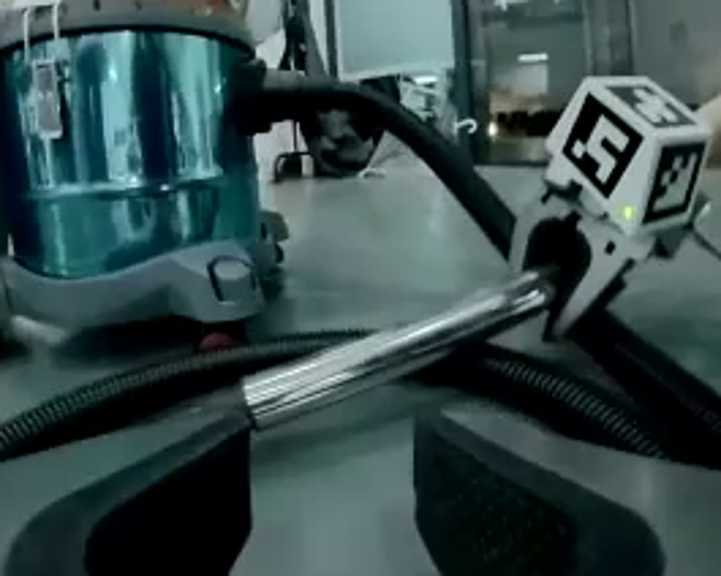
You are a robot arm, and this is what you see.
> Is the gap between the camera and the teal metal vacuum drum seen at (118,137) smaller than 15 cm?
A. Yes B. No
B
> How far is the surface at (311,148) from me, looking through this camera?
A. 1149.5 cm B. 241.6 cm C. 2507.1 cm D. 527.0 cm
B
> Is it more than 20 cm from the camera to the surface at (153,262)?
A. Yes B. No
A
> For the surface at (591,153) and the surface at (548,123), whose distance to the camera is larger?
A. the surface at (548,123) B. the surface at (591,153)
A
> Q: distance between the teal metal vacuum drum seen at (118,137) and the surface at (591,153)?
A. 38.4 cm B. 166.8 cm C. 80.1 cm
A
